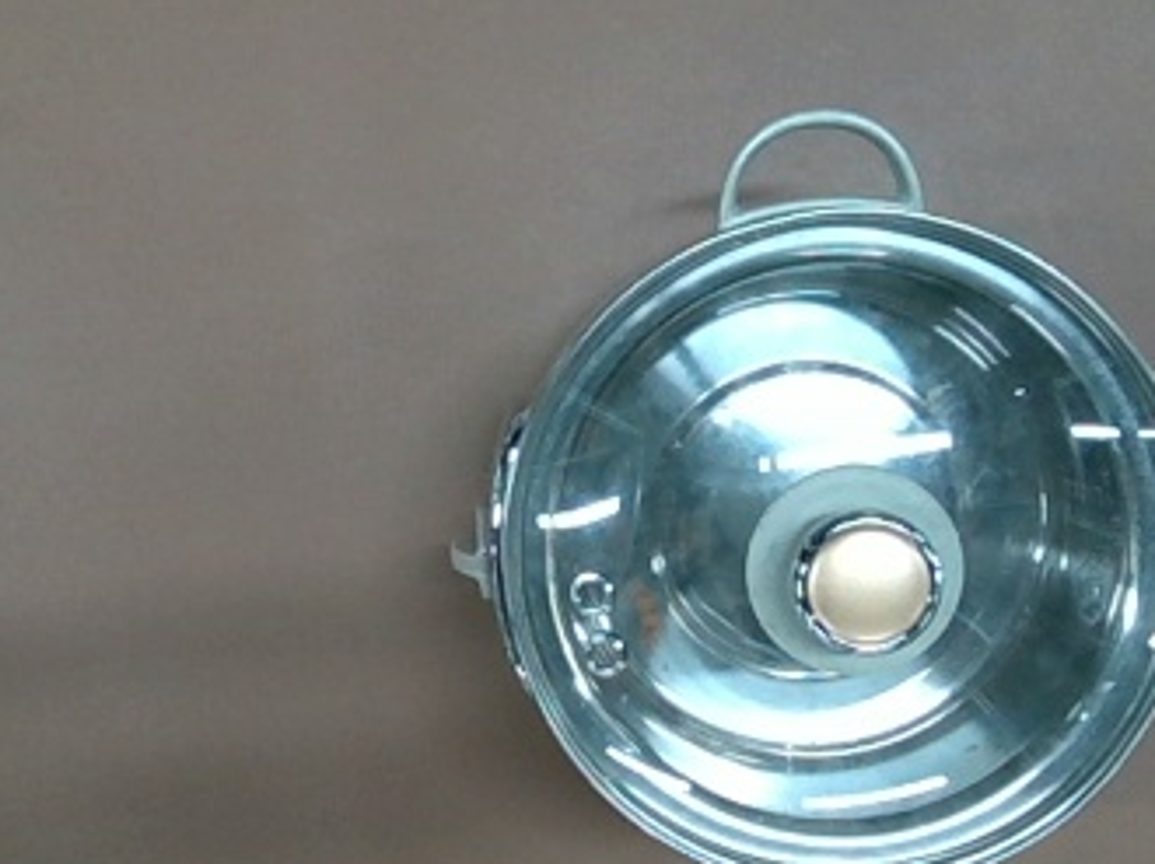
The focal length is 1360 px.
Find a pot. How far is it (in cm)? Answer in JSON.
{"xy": [855, 550], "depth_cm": 41.7}
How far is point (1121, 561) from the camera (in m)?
0.493
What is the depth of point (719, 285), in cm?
48.7
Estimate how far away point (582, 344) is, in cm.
48.0
